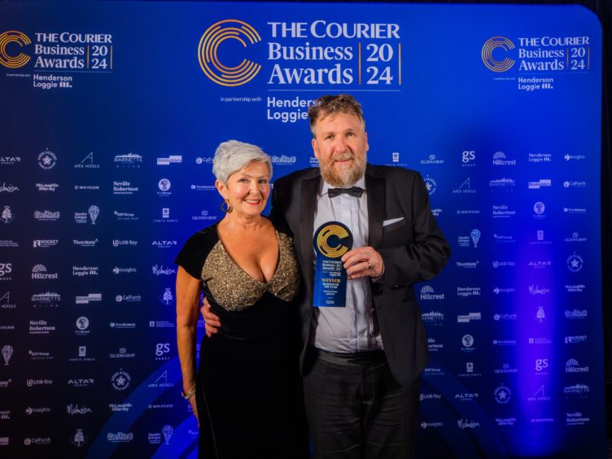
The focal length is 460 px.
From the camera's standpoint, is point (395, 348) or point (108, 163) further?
point (108, 163)

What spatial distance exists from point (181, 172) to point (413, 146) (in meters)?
1.59

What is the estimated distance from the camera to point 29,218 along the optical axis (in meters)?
3.02

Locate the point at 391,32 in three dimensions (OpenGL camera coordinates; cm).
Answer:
(58, 134, -312)

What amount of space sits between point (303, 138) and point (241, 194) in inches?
46.6

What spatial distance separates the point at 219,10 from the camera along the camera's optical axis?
3055 mm

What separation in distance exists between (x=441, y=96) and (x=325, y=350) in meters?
2.02

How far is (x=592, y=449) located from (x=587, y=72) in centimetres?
262

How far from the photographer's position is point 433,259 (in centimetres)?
190

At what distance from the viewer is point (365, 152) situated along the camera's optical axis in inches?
79.9

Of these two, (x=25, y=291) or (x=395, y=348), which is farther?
(x=25, y=291)

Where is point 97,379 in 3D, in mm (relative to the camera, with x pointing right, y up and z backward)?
(-1394, -1002, -3033)

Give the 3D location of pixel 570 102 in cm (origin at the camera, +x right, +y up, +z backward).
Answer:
(184, 88, -320)

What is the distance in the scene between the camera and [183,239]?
10.1 ft

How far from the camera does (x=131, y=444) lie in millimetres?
3034

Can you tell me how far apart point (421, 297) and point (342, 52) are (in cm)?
176

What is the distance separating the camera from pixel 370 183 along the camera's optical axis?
2.02 meters

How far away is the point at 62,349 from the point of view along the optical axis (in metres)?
3.02

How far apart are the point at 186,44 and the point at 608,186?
345 cm

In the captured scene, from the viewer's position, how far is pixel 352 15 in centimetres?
309
